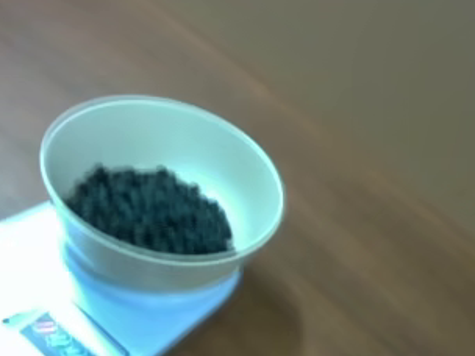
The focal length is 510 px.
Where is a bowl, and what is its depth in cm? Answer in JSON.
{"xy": [128, 130], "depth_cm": 40.2}
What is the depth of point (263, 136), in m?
0.611
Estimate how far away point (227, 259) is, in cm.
32.7
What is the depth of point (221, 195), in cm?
43.2
